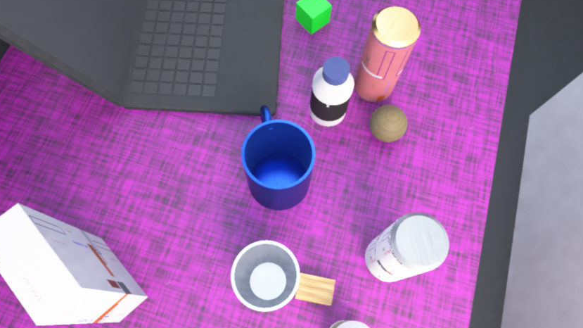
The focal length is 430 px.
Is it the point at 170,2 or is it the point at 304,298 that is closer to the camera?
the point at 304,298

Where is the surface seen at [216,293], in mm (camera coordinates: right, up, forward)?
(-85, -148, 491)

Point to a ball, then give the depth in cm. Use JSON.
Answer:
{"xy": [388, 123], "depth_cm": 51.8}

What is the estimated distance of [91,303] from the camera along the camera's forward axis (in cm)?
36.8

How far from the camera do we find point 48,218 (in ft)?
1.274

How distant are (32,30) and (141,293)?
30.3 centimetres

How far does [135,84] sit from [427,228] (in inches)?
16.04

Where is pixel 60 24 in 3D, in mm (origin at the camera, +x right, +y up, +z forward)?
(-260, 156, 480)

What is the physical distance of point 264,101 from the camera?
560 mm

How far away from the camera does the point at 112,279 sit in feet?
1.370

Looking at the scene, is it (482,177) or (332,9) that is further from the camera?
(332,9)

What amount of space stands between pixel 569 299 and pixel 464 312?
490 millimetres

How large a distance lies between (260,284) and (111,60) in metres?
0.335

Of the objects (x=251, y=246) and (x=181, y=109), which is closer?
(x=251, y=246)

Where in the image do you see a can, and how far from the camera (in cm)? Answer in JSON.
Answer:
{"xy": [385, 52], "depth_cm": 46.6}

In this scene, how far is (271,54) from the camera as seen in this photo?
1.917ft

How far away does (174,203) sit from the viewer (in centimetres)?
52.5

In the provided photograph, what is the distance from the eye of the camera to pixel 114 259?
0.488 metres

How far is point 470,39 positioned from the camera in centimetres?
61.3

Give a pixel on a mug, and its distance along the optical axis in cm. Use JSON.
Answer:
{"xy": [278, 162], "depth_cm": 54.1}
